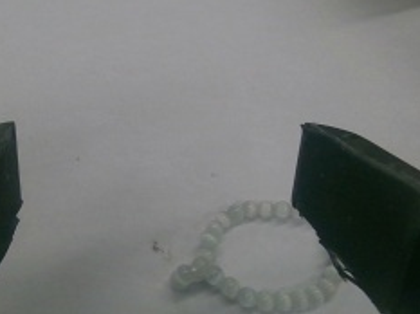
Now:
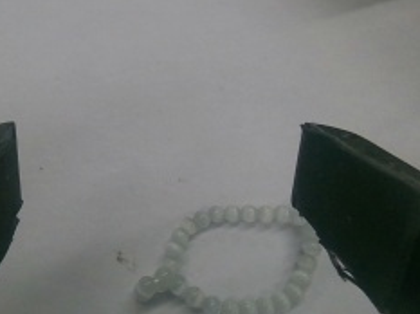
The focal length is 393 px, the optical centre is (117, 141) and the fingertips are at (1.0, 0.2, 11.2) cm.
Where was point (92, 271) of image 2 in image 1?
[125, 260]
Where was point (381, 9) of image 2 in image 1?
[410, 16]
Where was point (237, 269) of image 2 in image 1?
[270, 263]
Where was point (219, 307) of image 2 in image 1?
[253, 298]
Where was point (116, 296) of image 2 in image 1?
[152, 284]
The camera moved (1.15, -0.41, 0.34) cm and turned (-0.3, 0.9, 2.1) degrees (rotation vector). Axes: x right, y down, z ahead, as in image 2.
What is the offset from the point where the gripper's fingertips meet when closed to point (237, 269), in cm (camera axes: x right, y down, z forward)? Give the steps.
In image 1: (270, 263)
Lens distortion: small
Without the rotation = (270, 263) rotated by (0.3, -0.9, -2.1) degrees = (267, 254)
Disparity in x = 267 − 237 = 30 px
Pixels from centre = 267 − 117 = 150 px
Depth = (focal length × move right − pixels from centre × move ahead) / disparity = (393 × 1.15 − 150 × 0.34) / 30 = (451.95 − 51) / 30 = 400.95 / 30 = 13.4 cm
Right of the camera = (x − centre x) × depth / focal length = (237 − 117) × 13.4 / 393 = 4.1 cm
Down from the camera = (y − centre y) × depth / focal length = (269 − 141) × 13.4 / 393 = 4.4 cm
Offset = (right, down, depth) − fingertips = (4.1, 4.4, 13.4) − (1.0, 0.2, 11.2) = (3.1, 4.2, 2.2) cm
Between the fingers? no
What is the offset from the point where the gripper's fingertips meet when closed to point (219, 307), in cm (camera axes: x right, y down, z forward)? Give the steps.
In image 1: (253, 298)
Lens distortion: small
Without the rotation = (253, 298) rotated by (0.3, -0.9, -2.1) degrees = (251, 290)
Disparity in x = 251 − 219 = 32 px
Pixels from centre = 251 − 117 = 134 px
Depth = (focal length × move right − pixels from centre × move ahead) / disparity = (393 × 1.15 − 134 × 0.34) / 32 = (451.95 − 45.56) / 32 = 406.39 / 32 = 12.7 cm
Right of the camera = (x − centre x) × depth / focal length = (219 − 117) × 12.7 / 393 = 3.3 cm
Down from the camera = (y − centre y) × depth / focal length = (307 − 141) × 12.7 / 393 = 5.4 cm
Offset = (right, down, depth) − fingertips = (3.3, 5.4, 12.7) − (1.0, 0.2, 11.2) = (2.3, 5.2, 1.5) cm
Between the fingers? no
